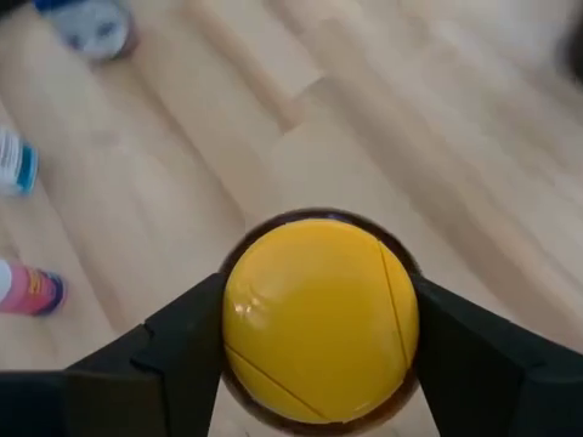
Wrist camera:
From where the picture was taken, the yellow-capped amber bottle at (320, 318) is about 0.09 m away.
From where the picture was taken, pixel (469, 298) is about 0.28 m away.
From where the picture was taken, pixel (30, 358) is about 0.31 m away.
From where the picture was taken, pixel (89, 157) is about 0.37 m away.
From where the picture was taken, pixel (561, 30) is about 0.34 m away.
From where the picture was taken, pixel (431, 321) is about 0.09 m away.
